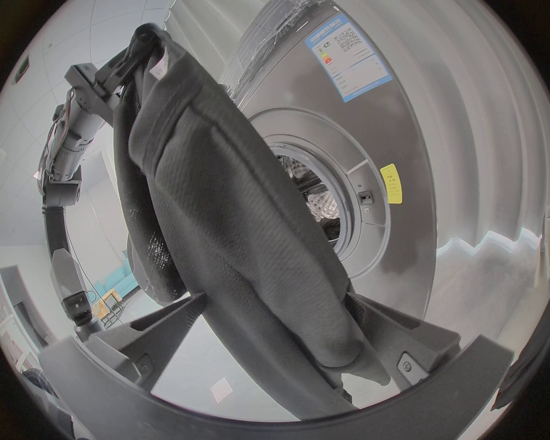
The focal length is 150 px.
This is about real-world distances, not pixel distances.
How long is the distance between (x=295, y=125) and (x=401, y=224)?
0.228m

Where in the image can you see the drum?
[314, 200]

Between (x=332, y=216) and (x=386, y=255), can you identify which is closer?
(x=386, y=255)

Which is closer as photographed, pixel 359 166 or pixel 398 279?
pixel 359 166

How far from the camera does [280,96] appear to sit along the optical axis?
0.200 m

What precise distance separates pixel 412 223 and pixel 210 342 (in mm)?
959

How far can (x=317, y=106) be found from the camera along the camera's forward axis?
0.572ft

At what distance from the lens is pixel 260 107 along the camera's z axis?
0.237 m

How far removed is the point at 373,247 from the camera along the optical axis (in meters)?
0.237

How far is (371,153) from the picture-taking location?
0.164 metres

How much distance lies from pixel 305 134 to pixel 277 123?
63 mm

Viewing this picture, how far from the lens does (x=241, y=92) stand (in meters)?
0.234

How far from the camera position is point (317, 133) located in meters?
0.205

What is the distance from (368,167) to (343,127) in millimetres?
64

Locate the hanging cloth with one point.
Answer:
[257,245]

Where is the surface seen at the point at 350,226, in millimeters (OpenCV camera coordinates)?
(138, 11, 253)

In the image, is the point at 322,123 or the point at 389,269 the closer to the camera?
the point at 322,123

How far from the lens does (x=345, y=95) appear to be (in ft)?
0.462

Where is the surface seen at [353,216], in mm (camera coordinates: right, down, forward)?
(136, -7, 242)
